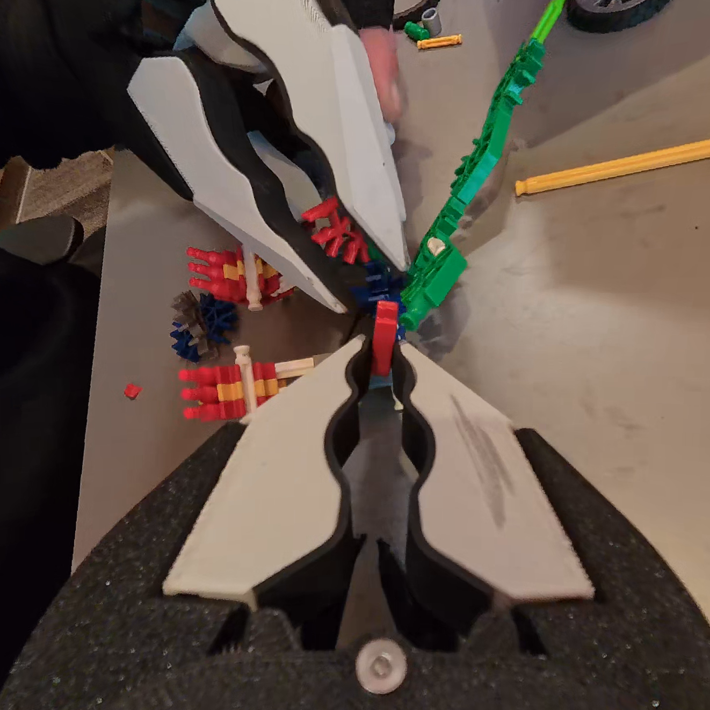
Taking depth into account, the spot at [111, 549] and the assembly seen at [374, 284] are 108 mm apart.
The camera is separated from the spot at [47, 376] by 275 mm.
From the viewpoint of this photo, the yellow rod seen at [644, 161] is 166 mm away.
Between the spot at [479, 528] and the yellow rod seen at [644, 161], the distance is 169 mm.
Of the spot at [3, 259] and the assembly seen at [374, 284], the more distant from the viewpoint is the spot at [3, 259].
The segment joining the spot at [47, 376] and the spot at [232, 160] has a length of 208 mm.
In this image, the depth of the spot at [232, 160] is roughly 147 mm.
